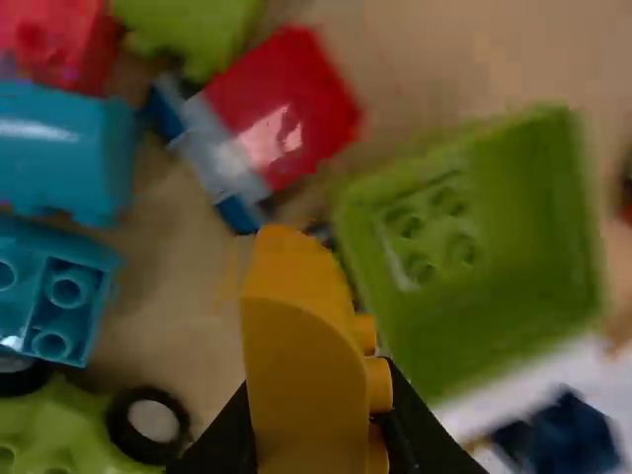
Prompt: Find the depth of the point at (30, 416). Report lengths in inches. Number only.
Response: 4

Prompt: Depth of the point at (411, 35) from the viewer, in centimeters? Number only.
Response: 13

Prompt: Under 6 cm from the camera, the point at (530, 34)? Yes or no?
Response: No.

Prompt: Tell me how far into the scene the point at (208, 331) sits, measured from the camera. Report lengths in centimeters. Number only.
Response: 14

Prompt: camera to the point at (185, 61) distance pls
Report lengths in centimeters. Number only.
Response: 10

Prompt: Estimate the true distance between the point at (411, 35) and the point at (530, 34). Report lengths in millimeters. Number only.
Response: 46

